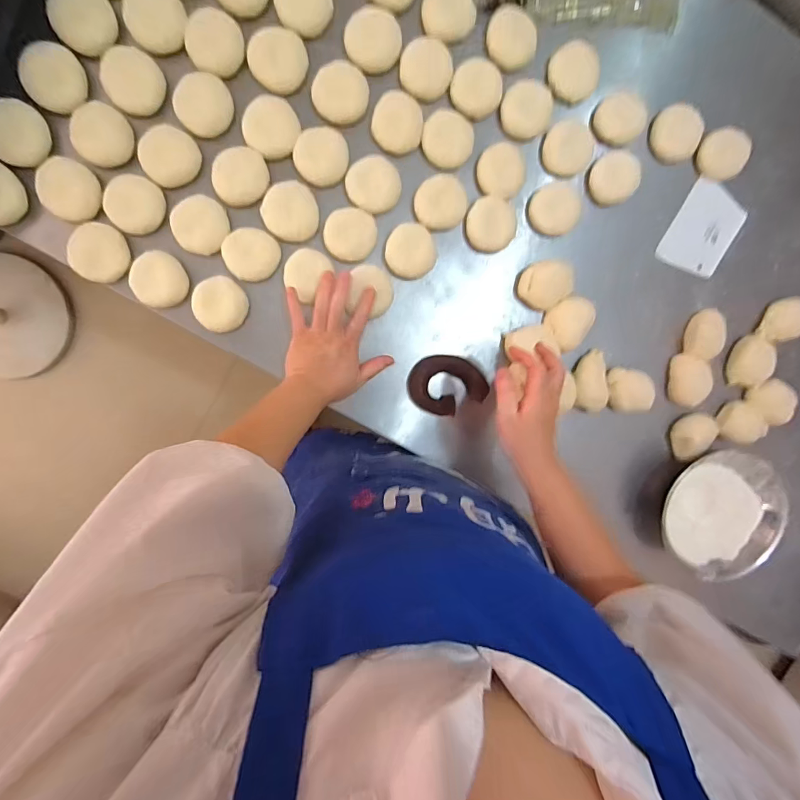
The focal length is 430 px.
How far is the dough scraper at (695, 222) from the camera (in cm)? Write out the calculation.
Endpoints: (724, 187), (675, 268)
True span ≈ 13.7 cm
Span in the image = √((724 - 675)² + (268 - 187)²) = 95 px
Depth = focal length · true span / span in the image = 430 · 13.7 / 95 = 62.0 cm
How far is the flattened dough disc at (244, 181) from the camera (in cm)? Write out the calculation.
Endpoints: (240, 145), (240, 208)
True span ≈ 7.9 cm
Span in the image = 208 - 145 = 63 px
Depth = focal length · true span / span in the image = 430 · 7.9 / 63 = 53.9 cm
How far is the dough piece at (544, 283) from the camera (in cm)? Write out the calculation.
Endpoints: (515, 286), (574, 286)
True span ≈ 8.2 cm
Span in the image = 574 - 515 = 59 px
Depth = focal length · true span / span in the image = 430 · 8.2 / 59 = 59.8 cm
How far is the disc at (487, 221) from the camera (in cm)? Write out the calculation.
Endpoints: (489, 195), (489, 254)
True span ≈ 7.9 cm
Span in the image = 254 - 195 = 59 px
Depth = focal length · true span / span in the image = 430 · 7.9 / 59 = 57.6 cm
